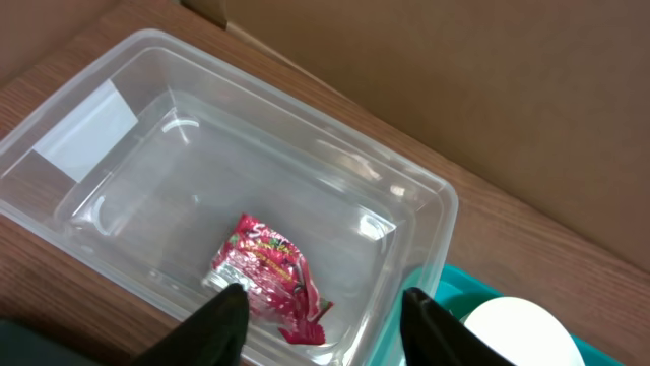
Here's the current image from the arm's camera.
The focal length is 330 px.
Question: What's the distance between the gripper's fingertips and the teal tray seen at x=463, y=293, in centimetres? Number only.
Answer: 29.3

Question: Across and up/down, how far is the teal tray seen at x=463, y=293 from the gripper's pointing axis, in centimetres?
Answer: right 14.2, then down 17.8

